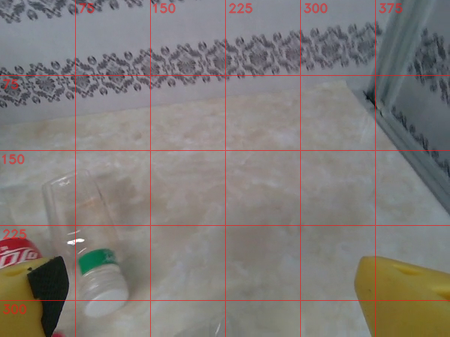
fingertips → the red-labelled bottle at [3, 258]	26.3 centimetres
